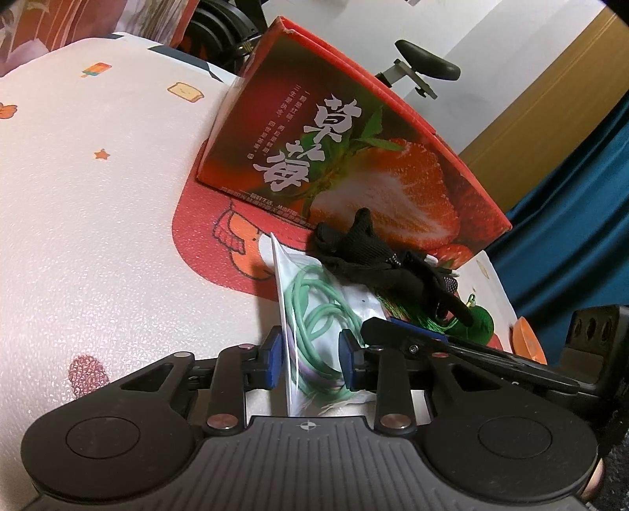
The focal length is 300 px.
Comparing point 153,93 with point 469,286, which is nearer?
point 153,93

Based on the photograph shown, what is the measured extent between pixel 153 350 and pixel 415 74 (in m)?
1.042

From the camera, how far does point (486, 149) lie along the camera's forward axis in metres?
0.679

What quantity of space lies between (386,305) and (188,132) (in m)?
0.230

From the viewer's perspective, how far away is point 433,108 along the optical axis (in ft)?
3.061

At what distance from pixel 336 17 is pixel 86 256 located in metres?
1.191

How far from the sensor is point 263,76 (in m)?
0.145

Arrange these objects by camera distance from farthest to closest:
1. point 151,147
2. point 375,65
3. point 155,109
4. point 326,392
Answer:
point 375,65, point 155,109, point 151,147, point 326,392

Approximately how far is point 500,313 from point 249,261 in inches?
20.47

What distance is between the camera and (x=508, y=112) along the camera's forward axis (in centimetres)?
62.4

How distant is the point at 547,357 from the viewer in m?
0.665

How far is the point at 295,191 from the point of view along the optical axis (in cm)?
21.5

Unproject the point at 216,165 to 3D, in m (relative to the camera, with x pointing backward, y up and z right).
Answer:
(-0.190, 0.069, -0.064)

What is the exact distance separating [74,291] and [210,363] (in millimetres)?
79

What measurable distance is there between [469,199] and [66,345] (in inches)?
11.87

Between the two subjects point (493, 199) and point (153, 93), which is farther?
point (493, 199)

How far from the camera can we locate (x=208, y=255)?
0.170m

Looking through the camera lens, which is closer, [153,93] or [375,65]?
[153,93]

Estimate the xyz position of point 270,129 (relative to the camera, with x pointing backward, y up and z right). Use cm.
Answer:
(-17.4, 8.7, -2.5)

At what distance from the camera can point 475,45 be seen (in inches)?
30.90

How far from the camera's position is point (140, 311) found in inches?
4.88

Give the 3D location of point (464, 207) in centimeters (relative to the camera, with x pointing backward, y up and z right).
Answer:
(-24.0, 5.3, 14.3)

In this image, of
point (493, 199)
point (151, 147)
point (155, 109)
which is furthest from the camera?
point (493, 199)
